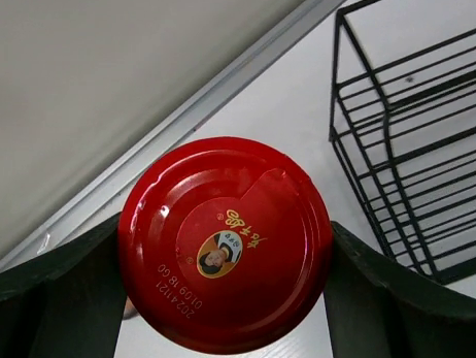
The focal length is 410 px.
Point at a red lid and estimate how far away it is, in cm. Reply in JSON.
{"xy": [226, 233], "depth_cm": 12.1}
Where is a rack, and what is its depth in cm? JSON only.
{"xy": [452, 134], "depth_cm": 48.9}
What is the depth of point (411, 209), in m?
0.472
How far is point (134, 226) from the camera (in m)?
0.122
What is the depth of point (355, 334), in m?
0.103
